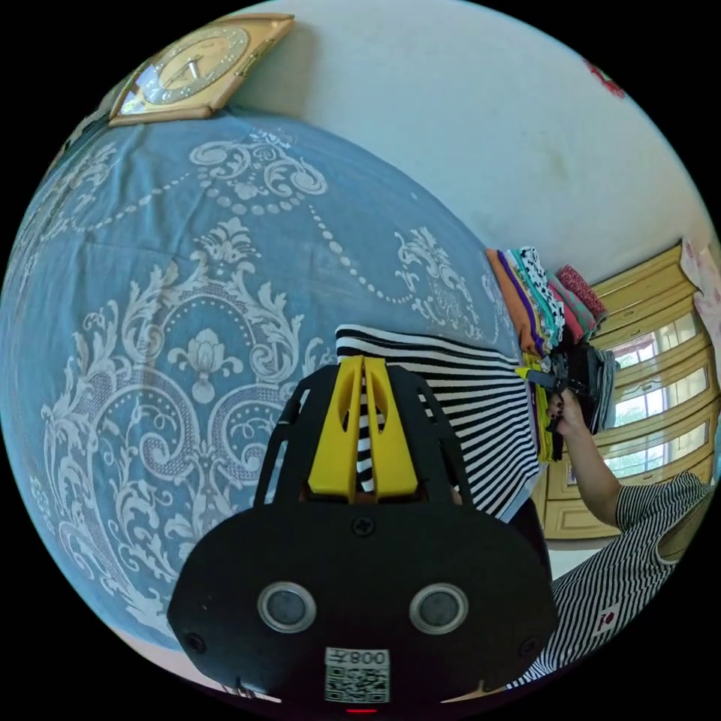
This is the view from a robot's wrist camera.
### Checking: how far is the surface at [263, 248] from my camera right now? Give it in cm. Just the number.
32.3

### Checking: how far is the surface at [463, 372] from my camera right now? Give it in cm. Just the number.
55.5

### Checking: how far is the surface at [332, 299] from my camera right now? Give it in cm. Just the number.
38.2

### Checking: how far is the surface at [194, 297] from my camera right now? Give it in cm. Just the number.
24.2

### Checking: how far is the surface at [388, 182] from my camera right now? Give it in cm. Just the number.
65.3

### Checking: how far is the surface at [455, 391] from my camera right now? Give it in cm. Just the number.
51.1

